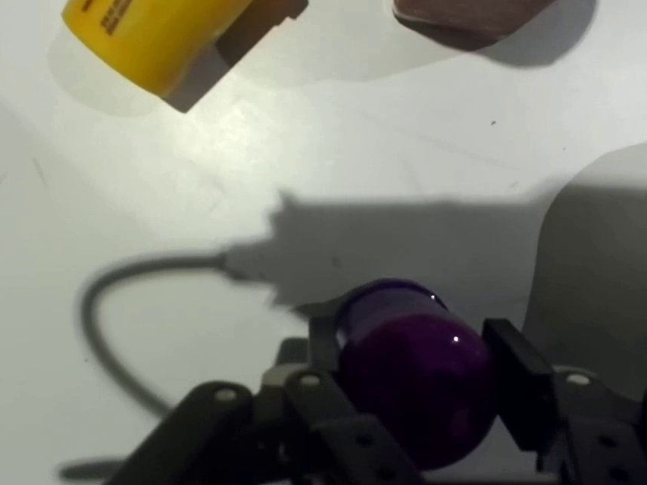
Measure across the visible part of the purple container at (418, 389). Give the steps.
Actual span ≈ 6.4 cm
Edges: (342, 297), (485, 436)
Span in pixels = sqrt((485 - 342)^2 + (436 - 297)^2) = 199 px
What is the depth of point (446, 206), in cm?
20.0
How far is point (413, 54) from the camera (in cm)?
19.2
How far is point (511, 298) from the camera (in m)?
0.205
